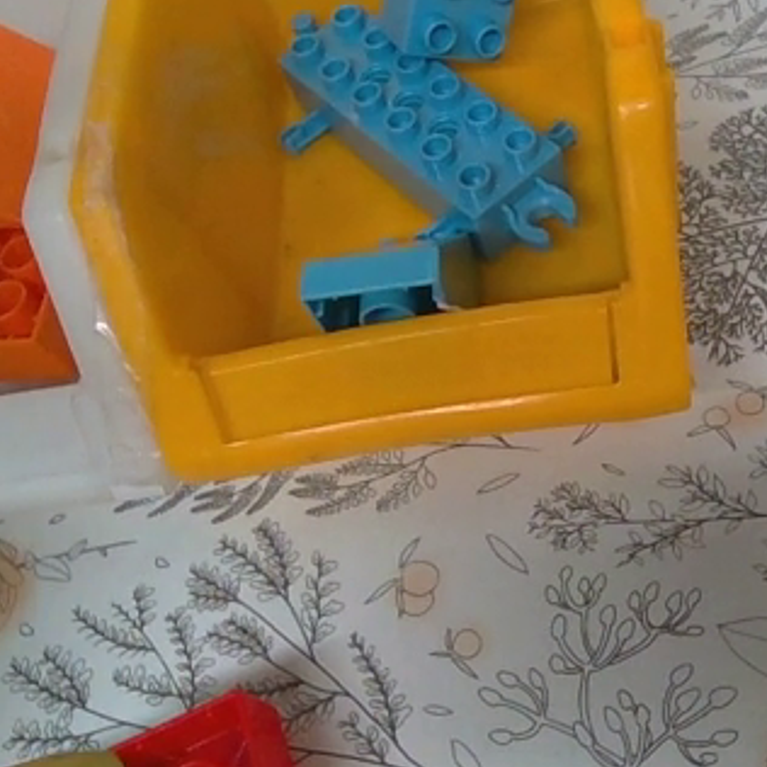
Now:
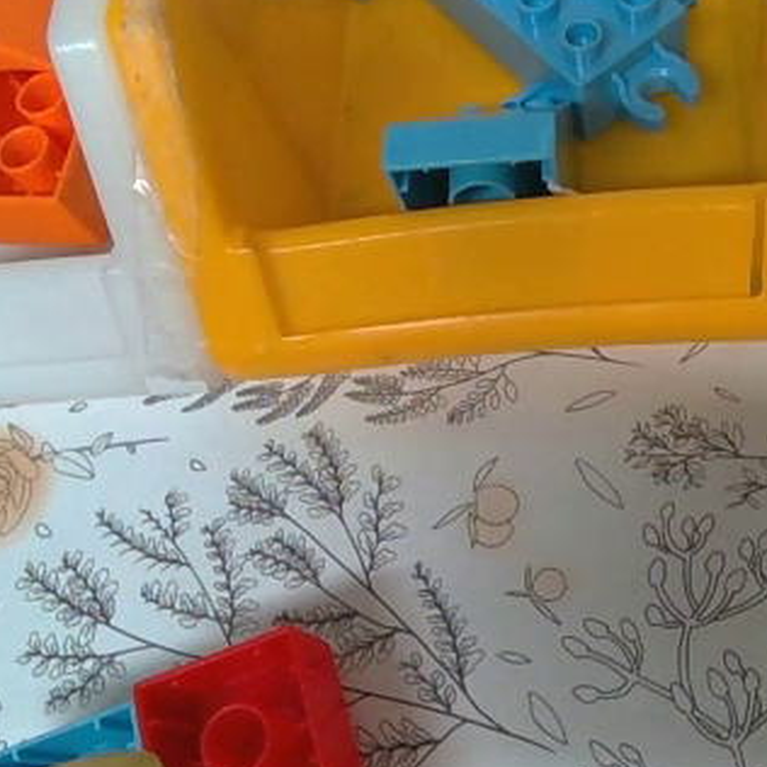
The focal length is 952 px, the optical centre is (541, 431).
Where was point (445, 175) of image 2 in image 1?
[356, 301]
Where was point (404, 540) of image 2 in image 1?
[341, 614]
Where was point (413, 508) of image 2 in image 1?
[348, 586]
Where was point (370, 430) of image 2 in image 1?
[310, 522]
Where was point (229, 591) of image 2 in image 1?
[190, 670]
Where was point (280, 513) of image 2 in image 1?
[233, 599]
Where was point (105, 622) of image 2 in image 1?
[81, 706]
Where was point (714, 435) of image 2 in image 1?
[604, 505]
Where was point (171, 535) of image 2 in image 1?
[138, 625]
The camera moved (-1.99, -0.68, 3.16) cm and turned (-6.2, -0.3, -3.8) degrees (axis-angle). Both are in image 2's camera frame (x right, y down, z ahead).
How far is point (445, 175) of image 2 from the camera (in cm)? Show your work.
Match in image 1: (356, 301)
Lens distortion: small
Corrected for the turn = (356, 301) rotated by (6.2, 0.3, 3.8) degrees = (370, 182)
Parallax in x = 370 - 445 = -75 px
Pixels from centre = 370 - 541 = -171 px
Depth = (focal length · move right - pixels from centre · move ahead) / parallax = (952 · (-1.99) - (-171) · 3.16) / (-75) = (-1894.48 - (-540.36)) / (-75) = -1354.12 / (-75) = 18.1 cm
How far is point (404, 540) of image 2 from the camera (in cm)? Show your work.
Match in image 1: (341, 614)
Lens distortion: small
Corrected for the turn = (341, 614) rotated by (6.2, 0.3, 3.8) degrees = (341, 496)
Parallax in x = 341 - 404 = -63 px
Pixels from centre = 341 - 541 = -200 px
Depth = (focal length · move right - pixels from centre · move ahead) / parallax = (952 · (-1.99) - (-200) · 3.16) / (-63) = (-1894.48 - (-632)) / (-63) = -1262.48 / (-63) = 20.0 cm
